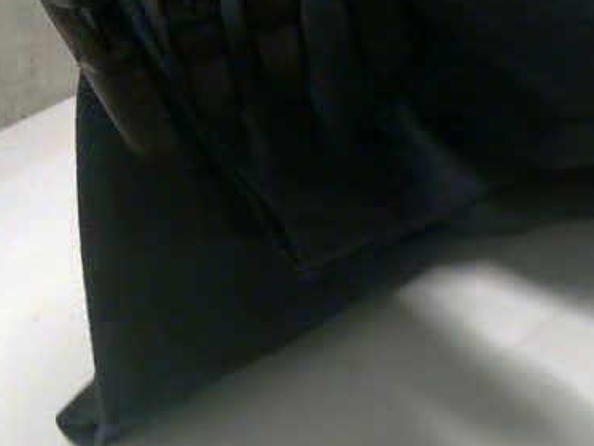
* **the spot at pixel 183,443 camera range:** 18.0 centimetres
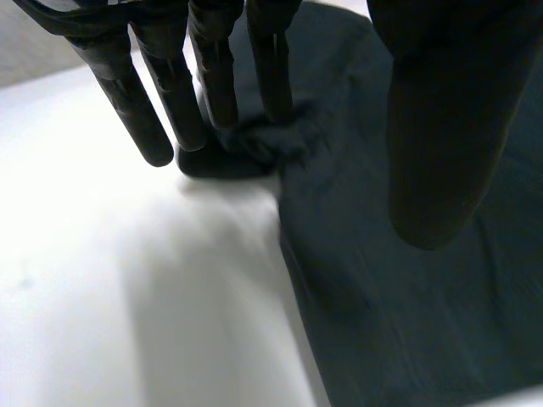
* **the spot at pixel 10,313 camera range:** 19.8 centimetres
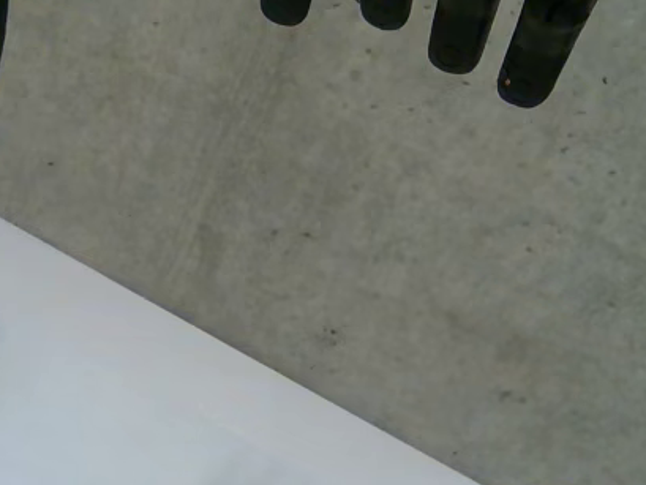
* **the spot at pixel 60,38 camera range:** 74.3 centimetres
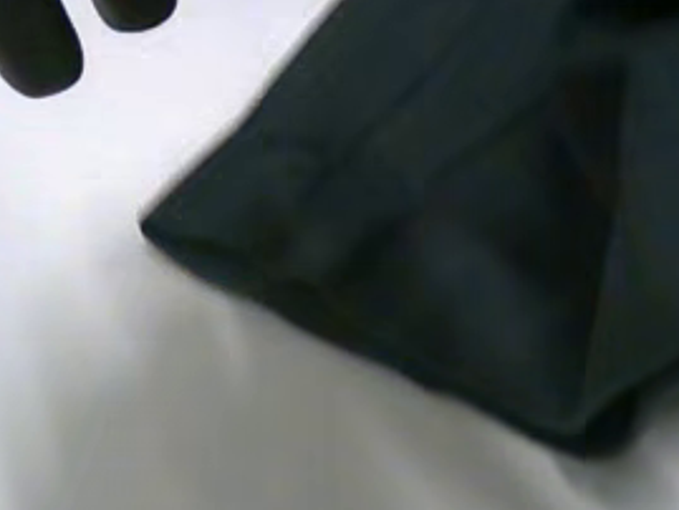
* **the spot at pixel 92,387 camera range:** 22.0 centimetres
